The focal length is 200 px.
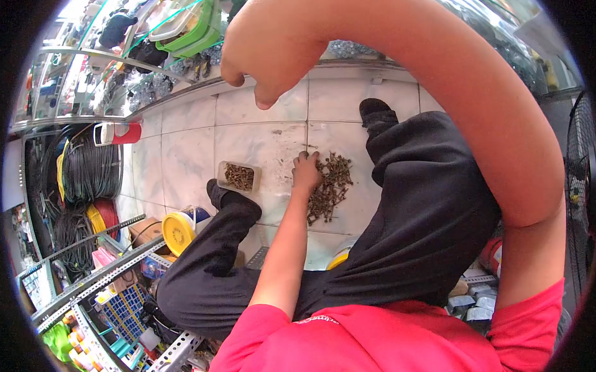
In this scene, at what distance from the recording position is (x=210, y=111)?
769 millimetres

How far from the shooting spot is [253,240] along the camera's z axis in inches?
32.08

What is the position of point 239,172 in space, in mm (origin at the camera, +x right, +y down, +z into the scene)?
(-219, -51, 709)

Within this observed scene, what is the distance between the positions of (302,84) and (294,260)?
0.59 metres

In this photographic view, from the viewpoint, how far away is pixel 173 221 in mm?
677

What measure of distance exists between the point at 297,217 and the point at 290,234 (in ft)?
0.18

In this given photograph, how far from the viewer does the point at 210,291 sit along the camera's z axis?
0.36 m

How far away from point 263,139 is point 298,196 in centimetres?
32.1

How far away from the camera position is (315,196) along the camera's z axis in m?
0.69

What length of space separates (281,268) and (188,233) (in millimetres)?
502

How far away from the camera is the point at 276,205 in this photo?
74.2cm

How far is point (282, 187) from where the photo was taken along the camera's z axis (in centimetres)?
72.2

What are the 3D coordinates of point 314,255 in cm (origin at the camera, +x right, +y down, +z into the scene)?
(6.5, 27.2, 73.7)

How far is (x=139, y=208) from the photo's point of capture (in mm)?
1069

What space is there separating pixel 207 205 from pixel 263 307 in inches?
25.62

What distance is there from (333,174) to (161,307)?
64.8cm

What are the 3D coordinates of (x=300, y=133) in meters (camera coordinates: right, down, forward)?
(0.010, -0.187, 0.679)

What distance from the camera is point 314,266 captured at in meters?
0.74
